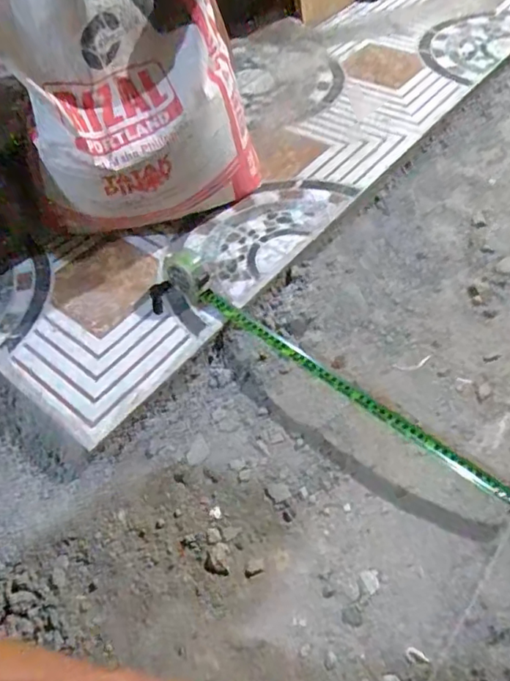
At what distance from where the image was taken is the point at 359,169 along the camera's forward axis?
96.6cm

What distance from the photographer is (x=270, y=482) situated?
0.670 m

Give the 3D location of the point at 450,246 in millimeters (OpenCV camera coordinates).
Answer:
(312, -152, 903)

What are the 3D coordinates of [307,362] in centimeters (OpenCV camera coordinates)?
(6.6, 2.7, 71.6)

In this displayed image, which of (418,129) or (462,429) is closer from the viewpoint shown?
(462,429)

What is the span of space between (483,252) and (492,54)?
58.5 centimetres

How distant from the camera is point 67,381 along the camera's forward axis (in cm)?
71.0

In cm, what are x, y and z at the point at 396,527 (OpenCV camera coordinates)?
(15.4, 20.4, 63.3)

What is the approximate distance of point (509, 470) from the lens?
2.183 ft

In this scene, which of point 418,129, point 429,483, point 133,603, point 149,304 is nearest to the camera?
point 133,603

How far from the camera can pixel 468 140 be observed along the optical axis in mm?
1049

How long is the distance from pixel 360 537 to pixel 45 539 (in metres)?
0.353

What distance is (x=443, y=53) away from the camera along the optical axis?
47.13 inches

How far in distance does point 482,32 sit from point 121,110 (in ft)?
3.126

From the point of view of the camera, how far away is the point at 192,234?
34.41 inches

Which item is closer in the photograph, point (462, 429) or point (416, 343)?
point (462, 429)

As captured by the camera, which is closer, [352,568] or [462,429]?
[352,568]

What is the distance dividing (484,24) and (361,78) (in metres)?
0.367

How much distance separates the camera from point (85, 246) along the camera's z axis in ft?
2.919

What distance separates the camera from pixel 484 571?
583 millimetres

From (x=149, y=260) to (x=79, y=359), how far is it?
20.3cm

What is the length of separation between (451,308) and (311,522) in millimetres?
389

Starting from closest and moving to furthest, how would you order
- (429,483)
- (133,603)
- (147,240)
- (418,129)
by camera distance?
(133,603)
(429,483)
(147,240)
(418,129)
